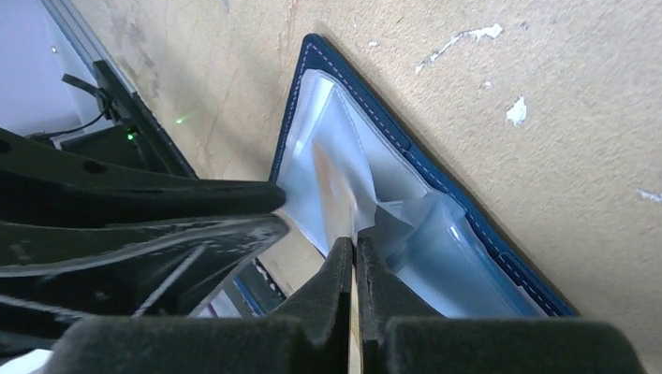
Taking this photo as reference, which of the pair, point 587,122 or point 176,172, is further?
point 176,172

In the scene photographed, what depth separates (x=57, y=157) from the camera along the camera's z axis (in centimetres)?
17.5

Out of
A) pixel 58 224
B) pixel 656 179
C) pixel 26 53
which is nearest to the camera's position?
pixel 656 179

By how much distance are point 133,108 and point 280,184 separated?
0.784 feet

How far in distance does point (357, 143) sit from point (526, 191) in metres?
0.063

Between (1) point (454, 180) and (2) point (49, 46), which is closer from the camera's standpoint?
(1) point (454, 180)

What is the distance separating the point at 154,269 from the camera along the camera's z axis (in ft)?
0.575

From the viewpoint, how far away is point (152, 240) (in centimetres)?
16.3

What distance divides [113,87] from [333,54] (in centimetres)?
32.4

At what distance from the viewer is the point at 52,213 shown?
175 millimetres

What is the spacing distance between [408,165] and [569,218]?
0.054m

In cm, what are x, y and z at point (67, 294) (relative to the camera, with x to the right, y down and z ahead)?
(-10.2, 4.2, 16.3)

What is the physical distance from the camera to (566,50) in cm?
8.8

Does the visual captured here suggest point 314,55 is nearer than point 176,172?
Yes

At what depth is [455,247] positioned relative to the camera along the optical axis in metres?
0.133

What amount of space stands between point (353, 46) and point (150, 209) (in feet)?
0.370

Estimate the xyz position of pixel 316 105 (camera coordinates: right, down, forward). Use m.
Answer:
(-0.005, -0.033, 0.166)

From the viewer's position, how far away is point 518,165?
0.109 metres

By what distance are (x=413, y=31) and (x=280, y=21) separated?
0.069m

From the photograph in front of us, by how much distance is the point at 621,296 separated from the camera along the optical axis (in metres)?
0.100

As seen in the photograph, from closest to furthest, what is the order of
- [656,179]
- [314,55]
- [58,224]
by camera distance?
[656,179], [314,55], [58,224]

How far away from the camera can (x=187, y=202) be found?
18.4 cm

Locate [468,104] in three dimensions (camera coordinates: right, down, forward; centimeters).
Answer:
(3.9, -2.4, 11.4)
